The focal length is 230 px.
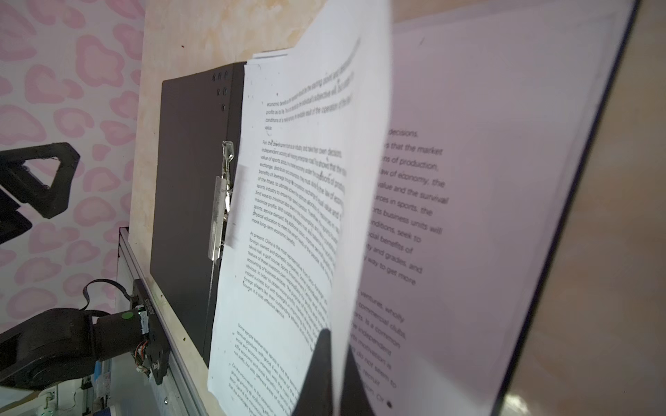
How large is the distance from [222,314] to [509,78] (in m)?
0.269

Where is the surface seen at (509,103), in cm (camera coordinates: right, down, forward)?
(6.9, -3.8, 9.0)

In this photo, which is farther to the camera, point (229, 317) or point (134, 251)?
point (134, 251)

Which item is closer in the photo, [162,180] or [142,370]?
[162,180]

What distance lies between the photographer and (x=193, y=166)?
0.289 m

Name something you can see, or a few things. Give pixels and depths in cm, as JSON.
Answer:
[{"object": "top sheet", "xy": [288, 251], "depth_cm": 17.3}]

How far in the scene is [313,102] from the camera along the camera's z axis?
15.6cm

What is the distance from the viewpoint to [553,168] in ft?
0.270

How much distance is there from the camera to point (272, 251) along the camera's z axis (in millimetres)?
184

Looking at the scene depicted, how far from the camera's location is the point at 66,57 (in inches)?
17.94

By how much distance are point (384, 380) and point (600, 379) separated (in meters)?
0.082

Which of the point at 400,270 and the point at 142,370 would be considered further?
the point at 142,370

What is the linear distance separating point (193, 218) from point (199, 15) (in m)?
0.234

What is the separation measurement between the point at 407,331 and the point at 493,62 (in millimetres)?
117

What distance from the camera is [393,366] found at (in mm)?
119

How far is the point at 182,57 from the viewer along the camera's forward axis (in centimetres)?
32.3

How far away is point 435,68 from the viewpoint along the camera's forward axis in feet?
0.352

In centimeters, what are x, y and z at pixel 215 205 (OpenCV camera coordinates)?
(-11.9, -0.2, 24.1)
